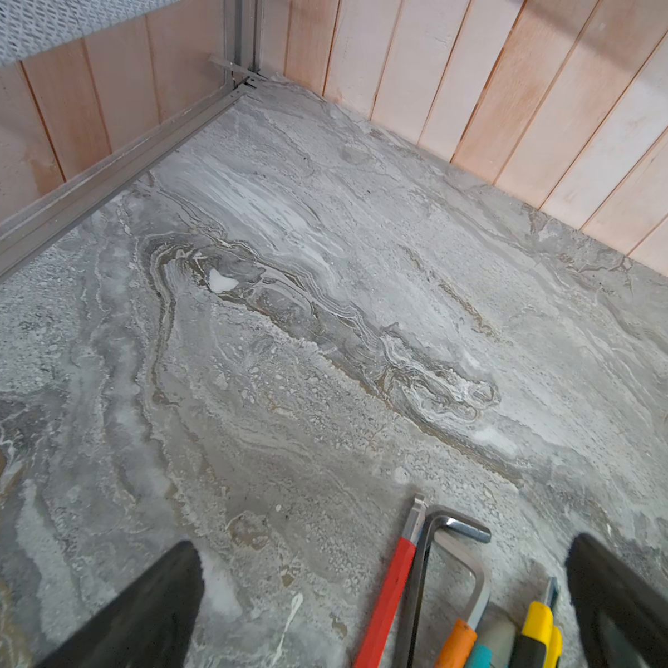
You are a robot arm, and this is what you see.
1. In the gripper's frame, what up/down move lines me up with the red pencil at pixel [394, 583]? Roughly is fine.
Down: 11 cm.
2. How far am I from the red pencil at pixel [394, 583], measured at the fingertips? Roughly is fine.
Approx. 13 cm.
